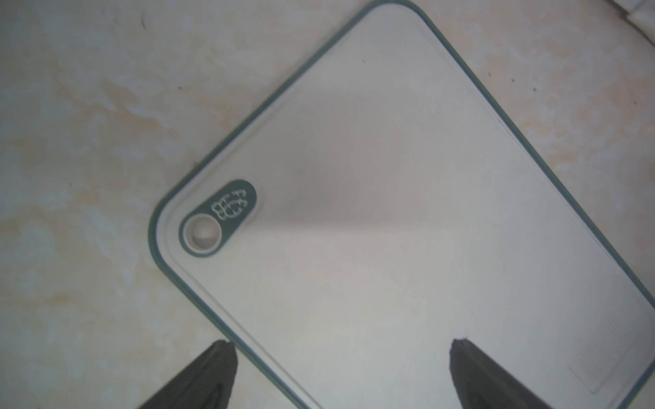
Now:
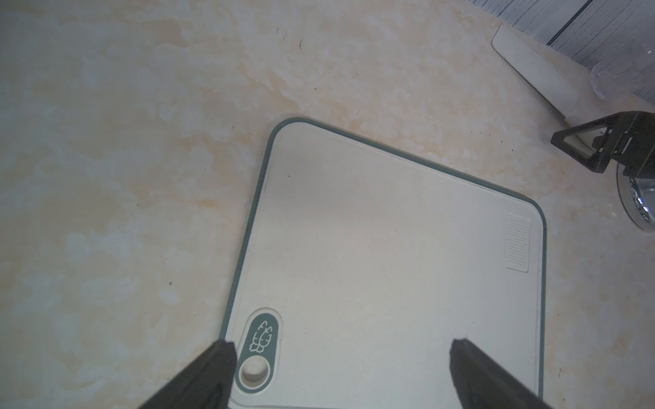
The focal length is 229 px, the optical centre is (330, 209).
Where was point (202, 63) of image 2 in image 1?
[3, 101]
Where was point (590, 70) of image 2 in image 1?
out of view
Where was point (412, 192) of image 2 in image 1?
[358, 207]
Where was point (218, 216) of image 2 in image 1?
[76, 312]
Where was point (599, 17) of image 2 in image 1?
out of view
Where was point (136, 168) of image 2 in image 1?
out of view
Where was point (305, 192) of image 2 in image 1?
[189, 251]
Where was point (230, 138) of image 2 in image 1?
[67, 202]
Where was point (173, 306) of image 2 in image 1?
out of view
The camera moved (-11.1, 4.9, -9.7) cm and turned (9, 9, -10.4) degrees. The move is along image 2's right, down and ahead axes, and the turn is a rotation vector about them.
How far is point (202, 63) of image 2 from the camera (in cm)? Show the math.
Same point in image 1: (3, 101)
Lens distortion: small, but non-square pixels can throw off triangulation
Depth ~ 23.7 cm
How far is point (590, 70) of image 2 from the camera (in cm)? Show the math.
Same point in image 1: out of view, so can't triangulate
Depth ~ 43.4 cm
